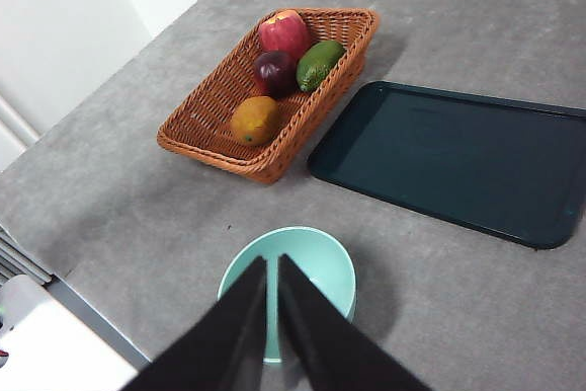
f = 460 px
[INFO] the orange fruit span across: 5.9 cm
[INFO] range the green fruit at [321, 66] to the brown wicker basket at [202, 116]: 17.4 cm
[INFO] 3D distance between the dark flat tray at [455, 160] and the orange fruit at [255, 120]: 22.6 cm
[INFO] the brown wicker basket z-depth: 61.9 cm
